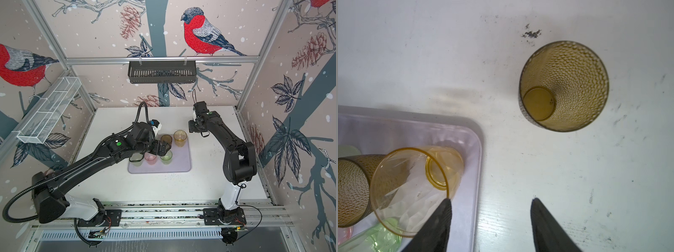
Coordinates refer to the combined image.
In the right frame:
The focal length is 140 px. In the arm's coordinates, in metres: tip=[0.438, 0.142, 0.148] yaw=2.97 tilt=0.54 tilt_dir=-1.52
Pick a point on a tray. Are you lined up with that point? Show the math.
Tray: at (465, 140)
Where the gripper would land: (501, 163)
Error right in the image ≈ -0.057 m
Error up in the image ≈ 0.034 m
Image right, in the arm's axes = (cos(yaw), sin(yaw)) = (cos(2.97), sin(2.97)) = (-0.985, 0.171)
Image up, in the arm's axes = (-sin(yaw), cos(yaw)) = (-0.171, -0.985)
Move = error right × image right + error up × image up = -0.057 × (-0.985, 0.171) + 0.034 × (-0.171, -0.985) = (0.050, -0.043) m
New position = tip + move = (0.438, 0.142) + (0.050, -0.043) = (0.488, 0.099) m
Length of the move = √(0.050² + (-0.043)²) = 0.066 m
Lined up (within 0.02 m)? 0.066 ≥ 0.02, so no
